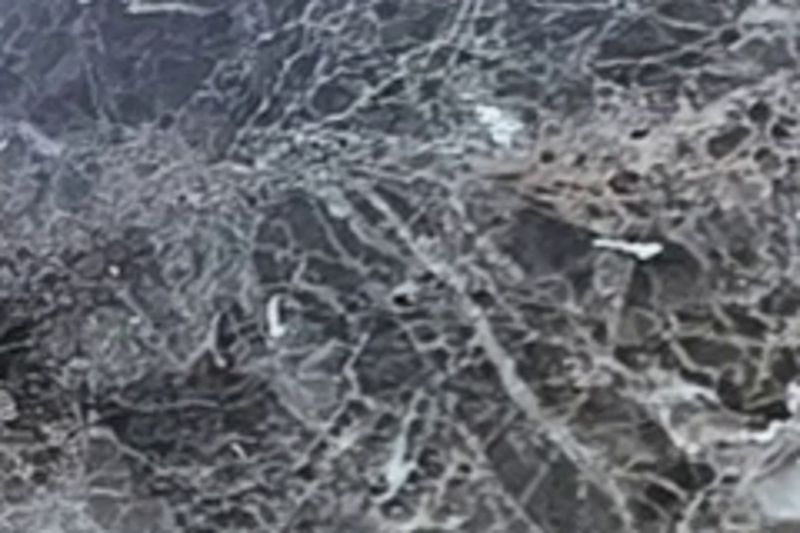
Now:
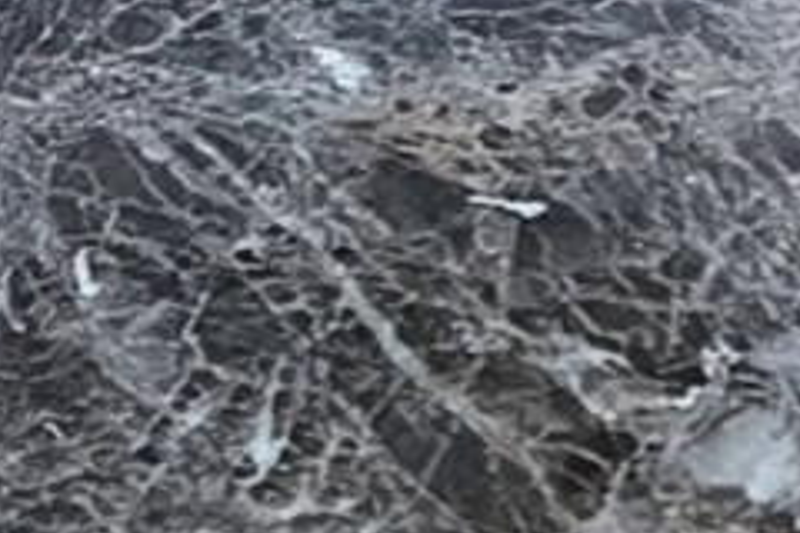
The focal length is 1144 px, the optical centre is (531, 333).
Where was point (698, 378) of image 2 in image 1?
[781, 412]
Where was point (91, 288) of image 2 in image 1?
[278, 329]
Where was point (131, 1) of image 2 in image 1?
[332, 73]
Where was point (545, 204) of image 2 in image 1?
[660, 245]
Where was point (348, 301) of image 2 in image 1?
[479, 340]
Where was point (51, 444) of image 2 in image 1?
[234, 462]
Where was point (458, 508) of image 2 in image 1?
[547, 529]
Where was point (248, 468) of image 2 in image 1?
[381, 486]
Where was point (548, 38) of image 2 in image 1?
[683, 82]
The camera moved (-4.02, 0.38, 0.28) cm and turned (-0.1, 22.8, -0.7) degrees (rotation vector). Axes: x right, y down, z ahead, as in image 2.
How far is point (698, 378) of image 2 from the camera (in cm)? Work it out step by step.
Match in image 1: (781, 412)
Lens distortion: small
Corrected for the turn = (781, 412) rotated by (0.1, -22.8, 0.7) degrees = (319, 410)
Disparity in x = 319 - 698 = -379 px
Pixels from centre = 319 - 531 = -212 px
Depth = (focal length * move right - pixels from centre * move ahead) / disparity = (1144 * (-4.02) - (-212) * 0.28) / (-379) = (-4598.88 - (-59.36)) / (-379) = -4539.52 / (-379) = 12.0 cm
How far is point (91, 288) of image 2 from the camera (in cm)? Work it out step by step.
Match in image 1: (278, 329)
Lens distortion: too large to triangulate
Estimated depth ≈ 12.5 cm
